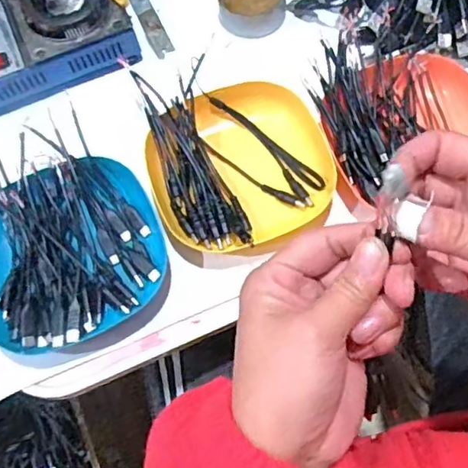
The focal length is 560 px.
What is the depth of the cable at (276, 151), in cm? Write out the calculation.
Endpoints: (204, 95), (324, 181)
Physical size ≈ 12.2 cm
Size in the image = √((324 − 204)² + (181 − 95)²) = 148 px
Distance from the camera = focal length × physical size / size in the image = 560 × 12.2 / 148 = 46.2 cm
